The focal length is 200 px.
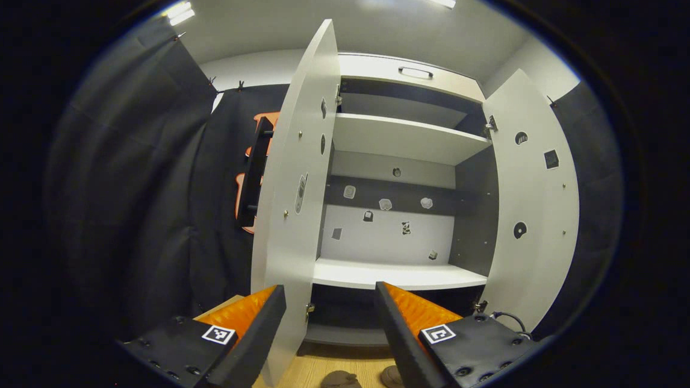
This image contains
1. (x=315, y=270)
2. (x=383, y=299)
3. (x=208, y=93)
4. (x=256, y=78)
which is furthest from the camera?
(x=256, y=78)

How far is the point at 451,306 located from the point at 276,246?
26.77 inches

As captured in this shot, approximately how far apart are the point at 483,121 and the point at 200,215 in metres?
1.34

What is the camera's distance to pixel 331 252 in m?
0.70

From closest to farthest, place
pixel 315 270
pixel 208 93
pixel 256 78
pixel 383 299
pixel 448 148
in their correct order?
pixel 383 299, pixel 315 270, pixel 448 148, pixel 208 93, pixel 256 78

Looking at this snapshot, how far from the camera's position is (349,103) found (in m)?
0.71

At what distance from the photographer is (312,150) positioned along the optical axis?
0.27m

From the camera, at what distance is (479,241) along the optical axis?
1.605ft

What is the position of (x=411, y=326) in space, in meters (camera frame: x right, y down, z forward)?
(0.039, 0.081, 0.077)

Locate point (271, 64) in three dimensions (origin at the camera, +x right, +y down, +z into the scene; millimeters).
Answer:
(-585, -1241, 1180)

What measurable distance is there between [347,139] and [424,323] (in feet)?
2.22

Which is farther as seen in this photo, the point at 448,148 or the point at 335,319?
the point at 448,148

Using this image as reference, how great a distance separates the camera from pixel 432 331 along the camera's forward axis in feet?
0.21

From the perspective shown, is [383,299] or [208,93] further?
[208,93]

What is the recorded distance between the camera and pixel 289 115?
17.3cm

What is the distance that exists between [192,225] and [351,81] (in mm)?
1025

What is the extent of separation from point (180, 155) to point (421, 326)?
1110mm

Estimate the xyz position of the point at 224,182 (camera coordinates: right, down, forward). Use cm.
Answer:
(-67.2, -7.9, 93.0)

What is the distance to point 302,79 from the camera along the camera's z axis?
185 millimetres

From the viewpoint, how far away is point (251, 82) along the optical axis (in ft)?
3.71

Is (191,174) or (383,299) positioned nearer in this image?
(383,299)

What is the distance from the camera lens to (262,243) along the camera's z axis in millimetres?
147

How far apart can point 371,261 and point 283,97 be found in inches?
46.53
